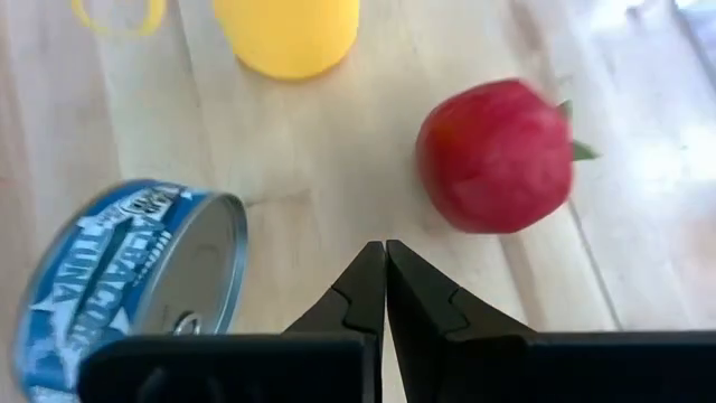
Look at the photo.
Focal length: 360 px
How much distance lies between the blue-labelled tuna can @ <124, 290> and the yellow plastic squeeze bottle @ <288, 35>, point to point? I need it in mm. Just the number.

120

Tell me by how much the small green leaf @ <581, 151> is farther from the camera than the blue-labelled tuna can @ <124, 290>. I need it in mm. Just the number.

101

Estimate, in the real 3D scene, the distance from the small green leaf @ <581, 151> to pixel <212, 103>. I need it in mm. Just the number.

202

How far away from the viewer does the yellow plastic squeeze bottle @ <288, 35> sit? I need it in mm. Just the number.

160

